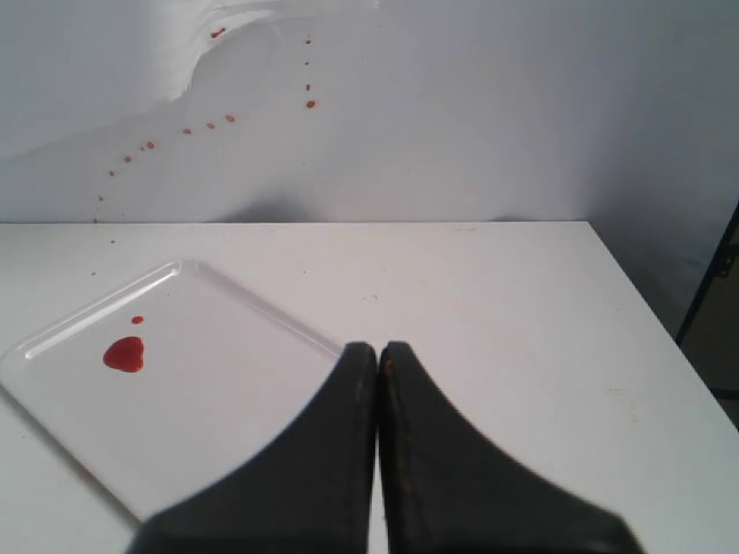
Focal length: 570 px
Need depth of point column 721, row 24 from the camera. Answer in centimetres. -> 56.7
Report the depth value at point column 168, row 226. Answer in centimetres. -> 68.0
Compared to point column 282, row 350, how much farther from the lens is point column 701, row 282 in centimetres? -> 20.7
